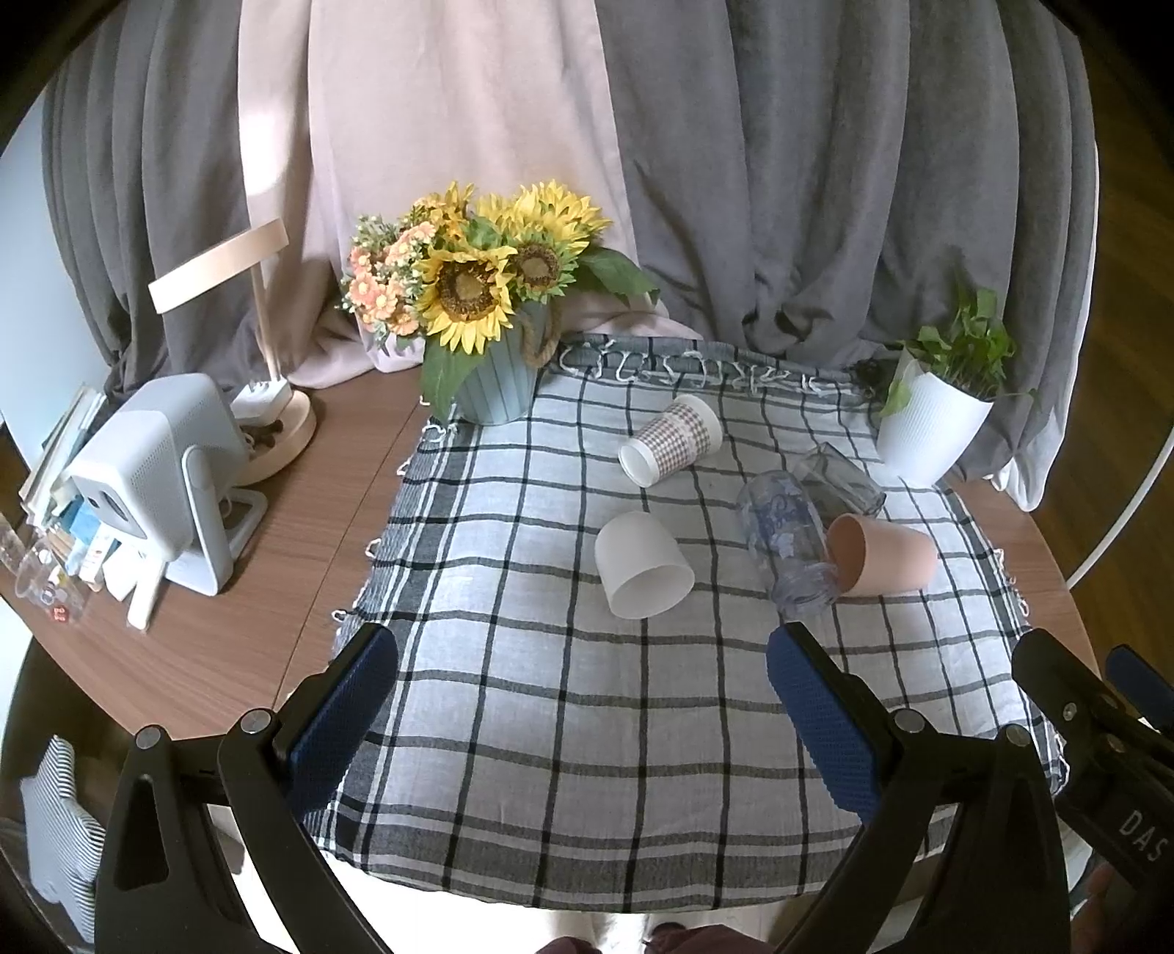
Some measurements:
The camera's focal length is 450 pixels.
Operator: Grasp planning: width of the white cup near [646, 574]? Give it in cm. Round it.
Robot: 6 cm.
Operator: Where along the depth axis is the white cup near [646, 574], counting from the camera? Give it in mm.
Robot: 316 mm.
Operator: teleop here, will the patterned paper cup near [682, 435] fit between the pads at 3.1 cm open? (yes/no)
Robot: No.
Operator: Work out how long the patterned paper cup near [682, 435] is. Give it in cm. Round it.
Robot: 11 cm.
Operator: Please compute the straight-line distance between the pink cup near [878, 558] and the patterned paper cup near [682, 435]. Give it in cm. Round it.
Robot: 22 cm.
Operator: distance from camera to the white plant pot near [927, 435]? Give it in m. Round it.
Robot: 0.42 m.
